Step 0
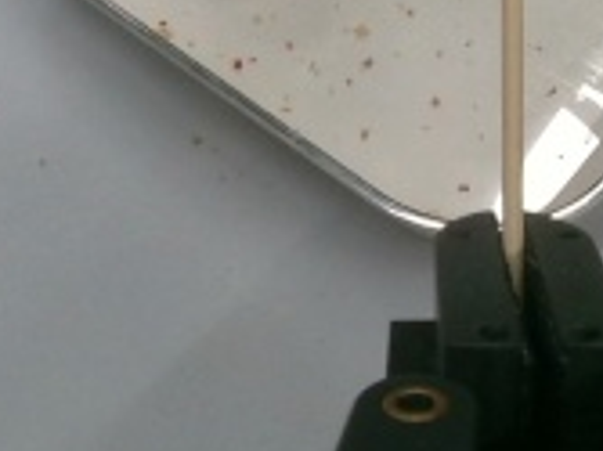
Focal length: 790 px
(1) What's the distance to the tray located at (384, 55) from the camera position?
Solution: 0.168 m.
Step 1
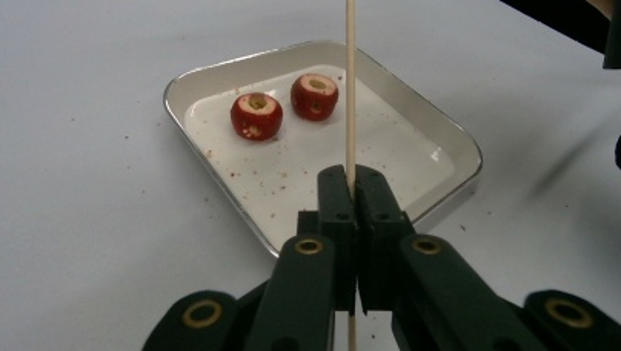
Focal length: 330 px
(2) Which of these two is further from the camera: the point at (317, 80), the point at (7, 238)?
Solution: The point at (317, 80).
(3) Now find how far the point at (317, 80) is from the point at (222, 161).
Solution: 0.080 m.
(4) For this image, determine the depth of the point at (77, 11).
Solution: 0.253 m.
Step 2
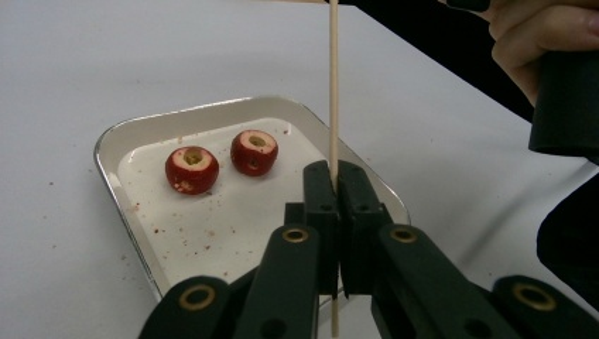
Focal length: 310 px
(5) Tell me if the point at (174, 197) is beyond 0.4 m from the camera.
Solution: No.
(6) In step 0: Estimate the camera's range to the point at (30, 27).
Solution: 0.184 m.
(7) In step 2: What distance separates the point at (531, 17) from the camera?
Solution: 0.115 m.
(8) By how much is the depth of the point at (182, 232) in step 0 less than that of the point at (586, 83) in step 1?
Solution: 0.174 m.
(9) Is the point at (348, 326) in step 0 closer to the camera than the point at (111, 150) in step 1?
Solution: Yes.
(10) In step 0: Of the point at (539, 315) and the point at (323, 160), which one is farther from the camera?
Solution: The point at (323, 160).
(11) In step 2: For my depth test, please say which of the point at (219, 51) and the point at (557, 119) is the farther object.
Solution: The point at (219, 51).
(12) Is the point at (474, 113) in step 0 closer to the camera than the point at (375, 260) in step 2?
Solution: No.
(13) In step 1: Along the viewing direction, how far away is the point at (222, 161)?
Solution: 0.181 m.
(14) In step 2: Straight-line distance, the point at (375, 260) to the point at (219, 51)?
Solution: 0.296 m.
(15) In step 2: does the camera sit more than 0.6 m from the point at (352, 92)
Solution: No.
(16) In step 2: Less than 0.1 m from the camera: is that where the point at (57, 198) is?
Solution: No.
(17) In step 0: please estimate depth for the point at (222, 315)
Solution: 0.147 m.
